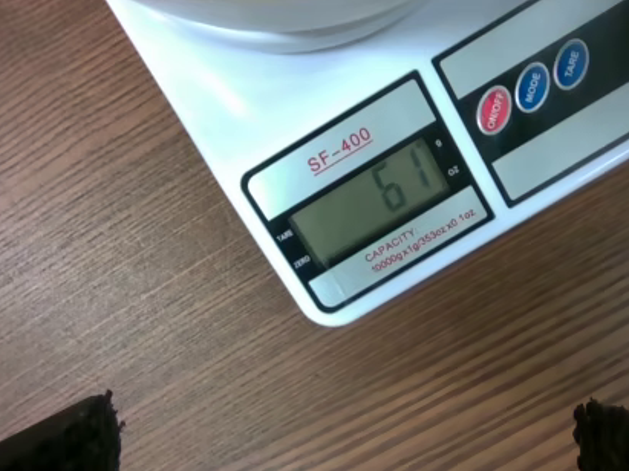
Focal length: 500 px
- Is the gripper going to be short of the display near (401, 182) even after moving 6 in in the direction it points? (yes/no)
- no
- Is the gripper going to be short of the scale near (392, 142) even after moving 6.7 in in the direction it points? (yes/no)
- no
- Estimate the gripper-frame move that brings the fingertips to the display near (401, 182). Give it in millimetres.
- 14 mm to the right; 21 mm up; 86 mm forward
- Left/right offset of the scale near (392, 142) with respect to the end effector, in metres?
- 0.011 m to the right
